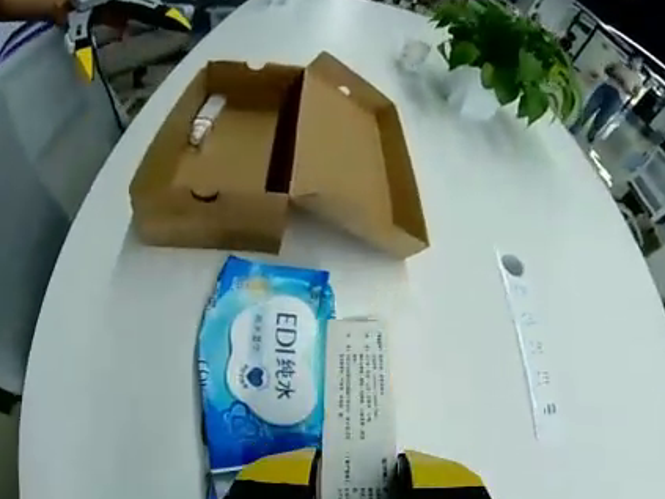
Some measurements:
Prompt: For my depth test, please say which of the open shoe box located at x=264, y=167 and the slim printed carton located at x=359, y=450 is the farther object. Answer in a sentence.
Response: Between the open shoe box located at x=264, y=167 and the slim printed carton located at x=359, y=450, the more distant from the lens is the open shoe box.

Prompt: What is the depth value of the white oval table located at x=469, y=301? Measure in meters. Answer in a sentence.
Response: In camera coordinates, the white oval table located at x=469, y=301 has a depth of 0.379 meters.

Prompt: Quick one: depth of the glossy blue wipes pack located at x=261, y=372? Measure in meters. Answer in a sentence.
Response: The image puts the glossy blue wipes pack located at x=261, y=372 at a depth of 0.247 meters.

Prompt: Is the spot at x=222, y=166 set back farther from the camera than the spot at x=282, y=399?
Response: yes

